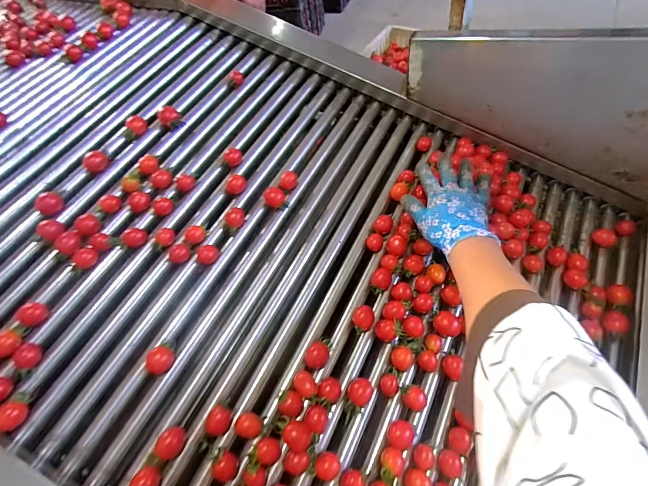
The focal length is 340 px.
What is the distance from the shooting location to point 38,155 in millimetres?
479

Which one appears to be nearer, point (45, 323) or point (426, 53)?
point (45, 323)

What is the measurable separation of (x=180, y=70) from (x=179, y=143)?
17.1 cm

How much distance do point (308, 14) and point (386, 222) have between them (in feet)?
5.805

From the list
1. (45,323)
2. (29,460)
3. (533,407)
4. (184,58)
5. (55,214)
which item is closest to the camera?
(533,407)

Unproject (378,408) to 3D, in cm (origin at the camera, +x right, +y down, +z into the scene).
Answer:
(6.5, 19.8, 41.1)

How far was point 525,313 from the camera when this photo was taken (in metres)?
0.259

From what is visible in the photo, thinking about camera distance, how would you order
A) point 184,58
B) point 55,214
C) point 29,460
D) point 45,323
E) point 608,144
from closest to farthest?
point 29,460 < point 45,323 < point 55,214 < point 608,144 < point 184,58

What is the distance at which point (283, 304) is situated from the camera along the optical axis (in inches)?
17.99

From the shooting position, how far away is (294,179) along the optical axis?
0.524m

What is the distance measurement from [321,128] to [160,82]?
28.8 centimetres

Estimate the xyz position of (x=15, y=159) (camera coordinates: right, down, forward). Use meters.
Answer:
(-0.432, -0.117, 0.483)

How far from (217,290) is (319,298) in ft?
0.443

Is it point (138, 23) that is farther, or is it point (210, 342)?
point (138, 23)

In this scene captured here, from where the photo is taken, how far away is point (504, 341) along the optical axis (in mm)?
253

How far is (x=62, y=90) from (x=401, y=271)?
605 millimetres

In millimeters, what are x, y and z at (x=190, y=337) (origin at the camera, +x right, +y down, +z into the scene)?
(-162, 115, 418)

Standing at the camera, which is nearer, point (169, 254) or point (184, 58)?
point (169, 254)

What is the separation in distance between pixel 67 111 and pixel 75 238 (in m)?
0.237

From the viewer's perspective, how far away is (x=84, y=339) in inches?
15.86

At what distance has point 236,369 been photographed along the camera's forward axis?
41.4 centimetres

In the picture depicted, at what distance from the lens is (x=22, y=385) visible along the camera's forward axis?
36.6 cm

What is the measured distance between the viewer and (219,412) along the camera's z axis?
14.63 inches
